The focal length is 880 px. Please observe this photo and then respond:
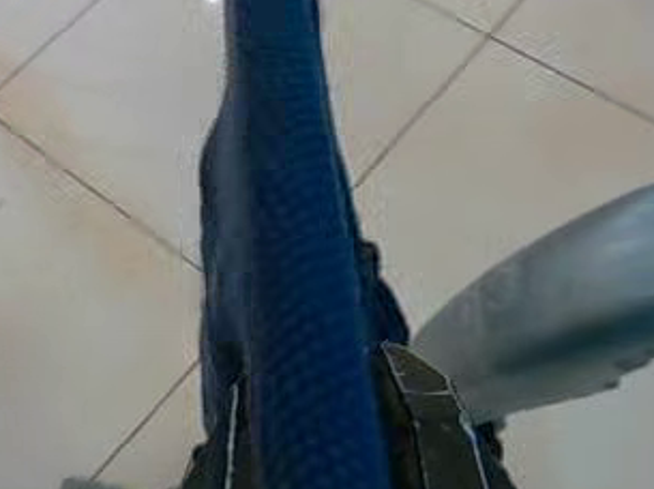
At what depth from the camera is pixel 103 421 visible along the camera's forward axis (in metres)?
1.032

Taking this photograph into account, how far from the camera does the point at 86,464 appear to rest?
1005 mm

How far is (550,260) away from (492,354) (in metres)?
0.065

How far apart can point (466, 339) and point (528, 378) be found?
0.045 meters

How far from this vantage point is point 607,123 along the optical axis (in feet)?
3.958

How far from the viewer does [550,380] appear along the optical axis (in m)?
0.474

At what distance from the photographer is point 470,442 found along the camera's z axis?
0.080 meters

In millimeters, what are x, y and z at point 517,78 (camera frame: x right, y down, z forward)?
(266, -232, 1245)

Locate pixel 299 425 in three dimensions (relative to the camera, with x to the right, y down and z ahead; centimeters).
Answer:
(-0.2, 1.4, 6.8)

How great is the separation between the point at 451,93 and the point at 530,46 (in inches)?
5.45

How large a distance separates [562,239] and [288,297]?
40.3 cm

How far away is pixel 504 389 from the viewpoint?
497mm

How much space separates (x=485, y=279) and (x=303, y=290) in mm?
442

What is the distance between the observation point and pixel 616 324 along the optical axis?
42.2 centimetres

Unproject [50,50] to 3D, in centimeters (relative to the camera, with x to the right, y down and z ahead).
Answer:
(-42.7, -30.1, 132.4)

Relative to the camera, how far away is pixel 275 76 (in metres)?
0.094

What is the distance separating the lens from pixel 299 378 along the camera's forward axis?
7.0 cm
